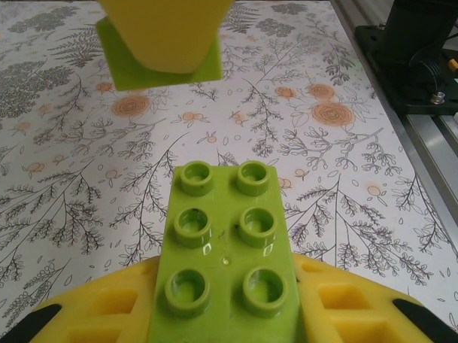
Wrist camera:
Q1. With y measured upward from the image's bottom edge, which of the lime six-stud brick at (x=225, y=230) or the metal rail at (x=428, y=155) comes first when sorting by y ascending?
A1. the lime six-stud brick

Q2. Pick the item nearer the photo's right edge: the lime six-stud brick at (x=225, y=230) or the metal rail at (x=428, y=155)?
A2. the metal rail

Q3. Between the metal rail at (x=428, y=155) and the lime six-stud brick at (x=225, y=230), which would max() with key set to pixel x return, the metal rail at (x=428, y=155) or the lime six-stud brick at (x=225, y=230)?
A3. the metal rail

Q4. Would a student be correct in claiming the camera is closer to the lime six-stud brick at (x=225, y=230) than to the metal rail at (x=428, y=155)?
A4. yes

Q5. Would a stick that only spans the distance from the camera to the lime six-stud brick at (x=225, y=230) be long enough to touch the metal rail at (x=428, y=155) from the camera?
A5. no

